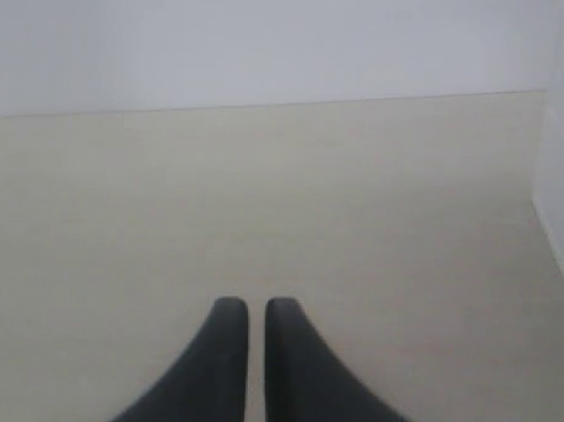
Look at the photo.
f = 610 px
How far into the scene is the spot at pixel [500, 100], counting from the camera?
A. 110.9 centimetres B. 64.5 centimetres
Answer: B. 64.5 centimetres
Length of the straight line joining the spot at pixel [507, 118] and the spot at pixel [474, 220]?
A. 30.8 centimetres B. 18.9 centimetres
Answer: B. 18.9 centimetres
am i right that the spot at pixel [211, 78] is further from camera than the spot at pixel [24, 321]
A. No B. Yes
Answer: B. Yes
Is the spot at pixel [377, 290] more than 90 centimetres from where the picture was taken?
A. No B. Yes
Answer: A. No
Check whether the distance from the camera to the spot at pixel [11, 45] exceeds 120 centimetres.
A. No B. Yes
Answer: A. No
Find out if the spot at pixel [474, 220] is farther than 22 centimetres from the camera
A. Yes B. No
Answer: A. Yes
